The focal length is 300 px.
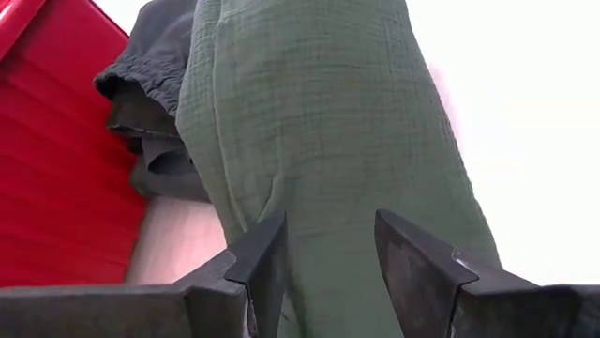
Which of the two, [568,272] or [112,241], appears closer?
[568,272]

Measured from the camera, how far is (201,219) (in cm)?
36.1

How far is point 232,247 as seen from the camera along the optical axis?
0.247 feet

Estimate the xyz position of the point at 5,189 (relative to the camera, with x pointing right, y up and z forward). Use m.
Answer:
(-0.249, -0.015, 0.251)

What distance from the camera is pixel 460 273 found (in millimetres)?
62

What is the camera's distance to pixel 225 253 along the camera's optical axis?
0.072 m

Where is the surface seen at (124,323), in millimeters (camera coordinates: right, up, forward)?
(-22, -18, 36)

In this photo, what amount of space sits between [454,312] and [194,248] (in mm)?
328

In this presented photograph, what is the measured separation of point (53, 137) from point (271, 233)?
31.2cm

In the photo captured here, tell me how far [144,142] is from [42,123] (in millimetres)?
92

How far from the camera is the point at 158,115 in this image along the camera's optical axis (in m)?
0.274

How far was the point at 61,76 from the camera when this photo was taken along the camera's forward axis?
11.90 inches

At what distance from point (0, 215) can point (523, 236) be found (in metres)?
0.410

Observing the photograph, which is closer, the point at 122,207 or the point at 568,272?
the point at 568,272

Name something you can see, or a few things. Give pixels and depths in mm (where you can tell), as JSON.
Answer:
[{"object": "darker garment", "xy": [154, 94], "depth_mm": 248}, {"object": "green cloth", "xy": [327, 122]}]

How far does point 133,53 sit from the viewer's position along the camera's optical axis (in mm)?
296

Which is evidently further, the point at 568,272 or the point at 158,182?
the point at 158,182

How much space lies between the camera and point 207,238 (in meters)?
0.343
